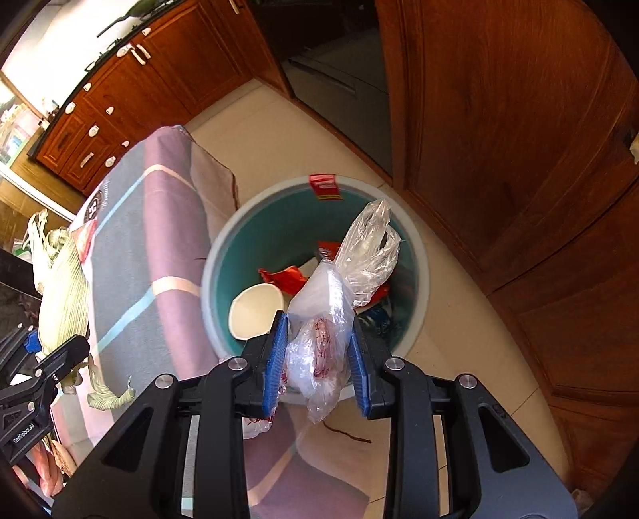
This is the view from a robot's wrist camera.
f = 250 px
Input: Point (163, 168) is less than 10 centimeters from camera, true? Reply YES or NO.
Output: NO
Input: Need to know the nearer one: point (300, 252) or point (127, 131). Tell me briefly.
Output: Pretty sure it's point (300, 252).
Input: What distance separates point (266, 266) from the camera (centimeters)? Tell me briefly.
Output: That's 35.7 centimeters.
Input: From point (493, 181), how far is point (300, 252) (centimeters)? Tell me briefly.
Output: Somewhere around 31.6 centimeters.
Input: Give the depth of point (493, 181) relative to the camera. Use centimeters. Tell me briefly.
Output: 27.1 centimeters or so.
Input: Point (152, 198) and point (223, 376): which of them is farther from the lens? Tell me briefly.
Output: Point (152, 198) is the farther one.
